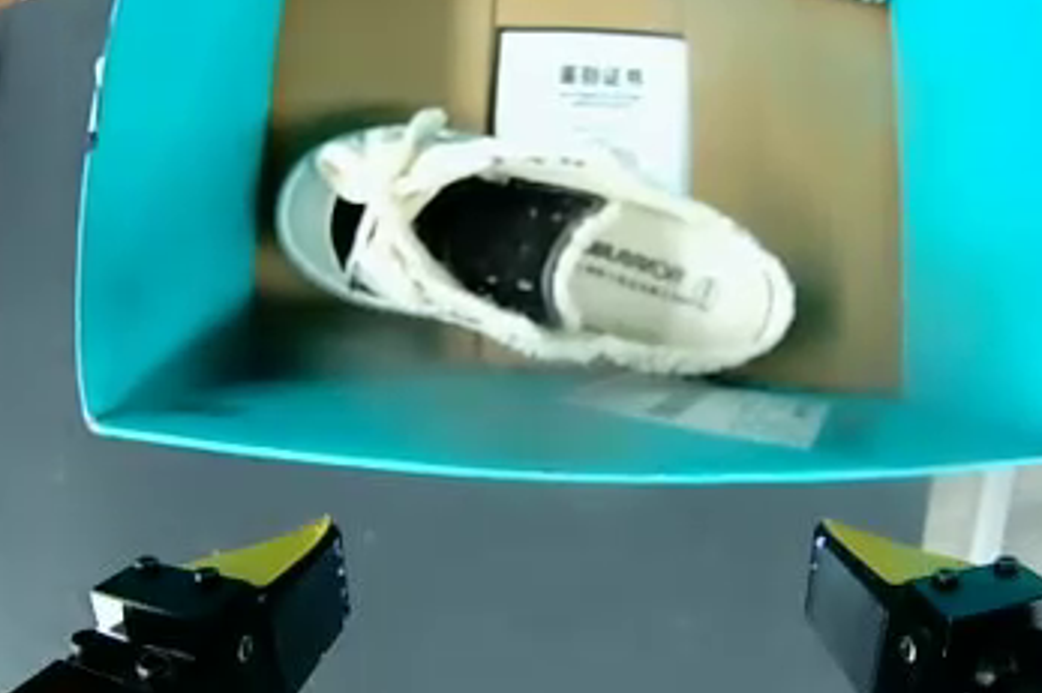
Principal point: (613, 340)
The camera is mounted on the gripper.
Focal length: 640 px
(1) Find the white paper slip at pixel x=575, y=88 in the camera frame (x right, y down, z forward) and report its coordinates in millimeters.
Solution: -5, -127, 344
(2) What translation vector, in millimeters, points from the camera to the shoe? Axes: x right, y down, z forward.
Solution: -8, -22, 255
